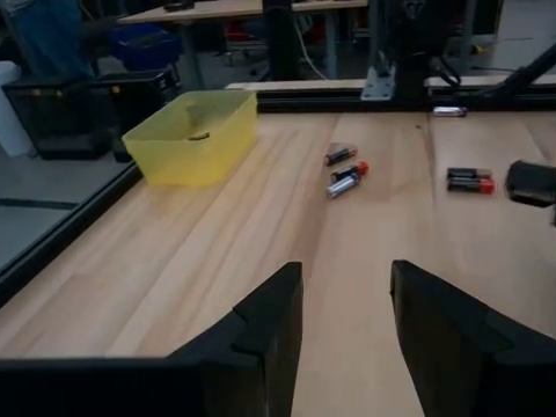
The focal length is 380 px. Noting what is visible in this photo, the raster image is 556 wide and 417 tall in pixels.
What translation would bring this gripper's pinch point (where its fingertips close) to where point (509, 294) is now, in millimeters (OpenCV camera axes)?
(163, 49, 173)

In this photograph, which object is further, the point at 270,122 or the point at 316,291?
the point at 270,122

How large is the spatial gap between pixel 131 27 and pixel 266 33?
2170 millimetres

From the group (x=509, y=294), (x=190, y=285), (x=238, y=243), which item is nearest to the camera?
(x=509, y=294)

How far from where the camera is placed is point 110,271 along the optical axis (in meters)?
0.38

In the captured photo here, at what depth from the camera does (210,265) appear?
1.193ft

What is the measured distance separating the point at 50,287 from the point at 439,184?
41.8 cm

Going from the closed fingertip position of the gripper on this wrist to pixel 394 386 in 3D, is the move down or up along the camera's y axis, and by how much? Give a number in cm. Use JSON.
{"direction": "down", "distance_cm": 9.6}

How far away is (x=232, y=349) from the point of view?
0.06 m

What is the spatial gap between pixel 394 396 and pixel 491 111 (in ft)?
1.65

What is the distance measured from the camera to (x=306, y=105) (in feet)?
2.15

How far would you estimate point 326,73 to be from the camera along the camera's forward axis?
3.20 metres

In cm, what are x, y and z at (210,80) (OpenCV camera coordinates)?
(-66.0, -126.3, 378.8)

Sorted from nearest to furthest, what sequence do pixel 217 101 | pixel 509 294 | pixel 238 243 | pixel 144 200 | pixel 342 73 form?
pixel 509 294 < pixel 238 243 < pixel 144 200 < pixel 217 101 < pixel 342 73

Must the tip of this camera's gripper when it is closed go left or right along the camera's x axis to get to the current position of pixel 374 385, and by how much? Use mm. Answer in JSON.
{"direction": "right", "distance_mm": 43}

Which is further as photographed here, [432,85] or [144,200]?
[432,85]

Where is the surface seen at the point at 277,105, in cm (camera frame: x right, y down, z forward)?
(0.0, -18.3, 67.5)

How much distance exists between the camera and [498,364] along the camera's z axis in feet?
0.17

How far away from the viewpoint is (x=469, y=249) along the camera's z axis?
0.33 meters

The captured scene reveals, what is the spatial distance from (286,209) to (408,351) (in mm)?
340

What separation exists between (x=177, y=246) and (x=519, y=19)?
4626 mm

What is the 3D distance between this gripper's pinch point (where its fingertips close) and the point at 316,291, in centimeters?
21.6

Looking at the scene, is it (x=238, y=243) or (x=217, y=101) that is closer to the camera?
(x=238, y=243)

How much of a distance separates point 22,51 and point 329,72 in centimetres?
224.5

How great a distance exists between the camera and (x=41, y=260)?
397 millimetres

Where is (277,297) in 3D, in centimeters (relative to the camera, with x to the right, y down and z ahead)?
(0.0, 1.9, 8.0)

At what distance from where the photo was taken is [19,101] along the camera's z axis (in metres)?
2.62
